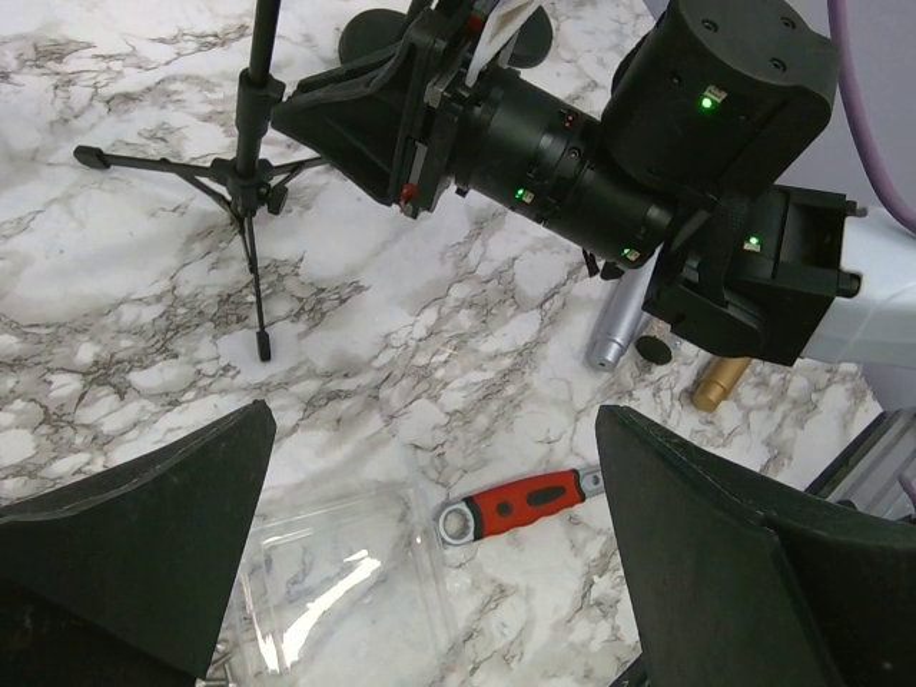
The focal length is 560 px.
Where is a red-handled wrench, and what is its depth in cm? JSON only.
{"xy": [501, 508], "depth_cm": 43.6}
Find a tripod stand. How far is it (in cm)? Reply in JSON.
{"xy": [246, 175], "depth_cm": 34.8}
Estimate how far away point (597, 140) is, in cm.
25.2
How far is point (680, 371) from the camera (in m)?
0.58
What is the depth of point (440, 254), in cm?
50.0
